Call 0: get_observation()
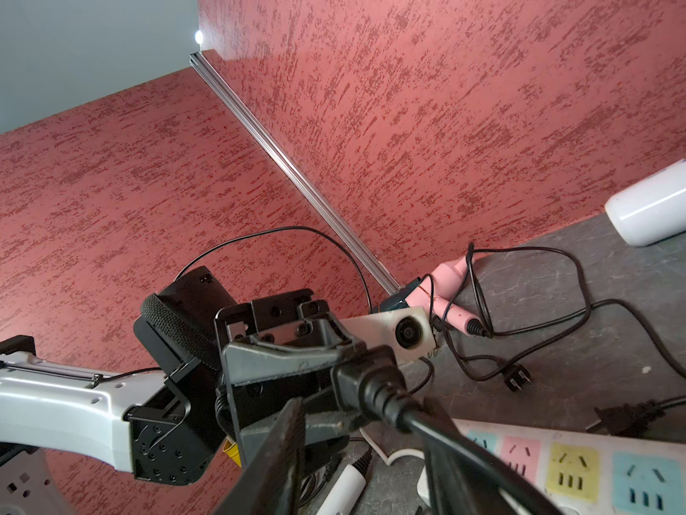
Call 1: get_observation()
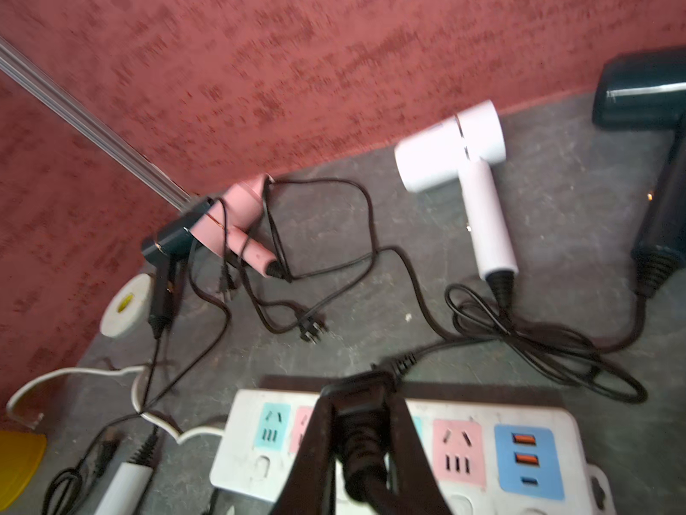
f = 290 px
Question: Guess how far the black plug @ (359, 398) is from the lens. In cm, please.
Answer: 9.2 centimeters

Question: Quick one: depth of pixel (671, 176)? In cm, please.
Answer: 20.8 centimeters

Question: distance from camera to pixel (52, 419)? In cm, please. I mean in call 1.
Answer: 53.5 centimeters

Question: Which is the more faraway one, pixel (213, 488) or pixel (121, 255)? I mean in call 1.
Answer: pixel (121, 255)

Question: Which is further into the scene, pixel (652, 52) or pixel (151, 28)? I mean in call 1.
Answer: pixel (151, 28)

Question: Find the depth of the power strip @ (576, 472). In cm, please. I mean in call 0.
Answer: 19.7 centimeters

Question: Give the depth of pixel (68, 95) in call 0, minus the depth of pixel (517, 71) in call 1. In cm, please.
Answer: 42.0 centimeters

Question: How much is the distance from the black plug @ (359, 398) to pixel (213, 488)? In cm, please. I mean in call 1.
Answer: 31.4 centimeters

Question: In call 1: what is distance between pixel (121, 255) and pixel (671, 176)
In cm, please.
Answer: 93.7 centimeters

